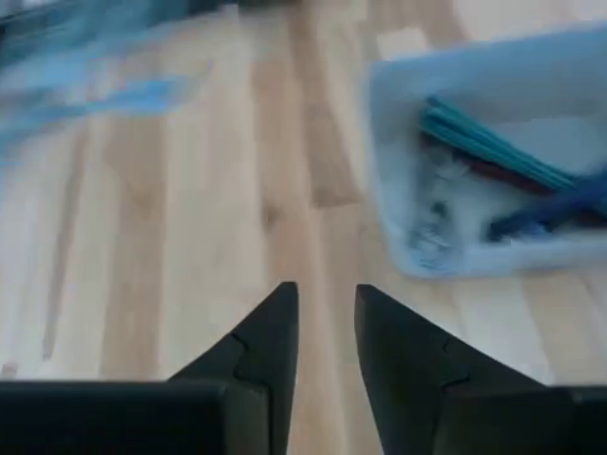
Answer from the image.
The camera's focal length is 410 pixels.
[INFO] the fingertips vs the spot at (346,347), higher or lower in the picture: higher
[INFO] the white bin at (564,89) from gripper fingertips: 0.286 metres
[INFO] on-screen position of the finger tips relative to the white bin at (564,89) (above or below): below
